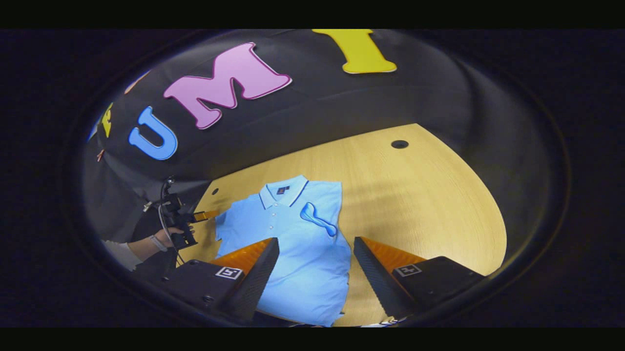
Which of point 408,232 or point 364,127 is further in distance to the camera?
point 364,127

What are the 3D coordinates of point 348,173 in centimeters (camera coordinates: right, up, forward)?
(11.7, 5.7, 44.8)

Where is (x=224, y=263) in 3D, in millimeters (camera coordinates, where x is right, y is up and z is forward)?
(-57, -57, 88)

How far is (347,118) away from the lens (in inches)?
19.90

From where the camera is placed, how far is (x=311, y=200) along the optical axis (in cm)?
41.4

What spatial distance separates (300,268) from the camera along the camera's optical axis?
284 millimetres

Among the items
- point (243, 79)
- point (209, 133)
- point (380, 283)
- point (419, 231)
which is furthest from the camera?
point (209, 133)

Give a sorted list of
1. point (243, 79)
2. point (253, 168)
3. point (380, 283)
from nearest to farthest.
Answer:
point (380, 283), point (243, 79), point (253, 168)

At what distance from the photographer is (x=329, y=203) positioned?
0.388 m

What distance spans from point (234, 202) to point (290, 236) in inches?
12.85

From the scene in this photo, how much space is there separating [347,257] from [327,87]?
1.703ft

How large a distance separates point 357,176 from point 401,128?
0.347 m

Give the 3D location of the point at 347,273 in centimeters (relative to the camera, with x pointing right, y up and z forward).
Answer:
(7.2, -16.9, 24.9)

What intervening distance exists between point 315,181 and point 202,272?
42.5 centimetres

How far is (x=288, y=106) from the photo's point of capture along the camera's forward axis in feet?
1.480

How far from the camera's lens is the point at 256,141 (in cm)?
56.1

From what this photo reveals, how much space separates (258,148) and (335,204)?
15.96 inches

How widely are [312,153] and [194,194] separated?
2.328 ft

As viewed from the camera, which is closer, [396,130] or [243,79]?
[243,79]

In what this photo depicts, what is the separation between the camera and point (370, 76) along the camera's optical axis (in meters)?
0.355

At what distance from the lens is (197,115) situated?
0.400 metres

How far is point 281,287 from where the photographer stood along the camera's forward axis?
264mm

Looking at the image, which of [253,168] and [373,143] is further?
[253,168]
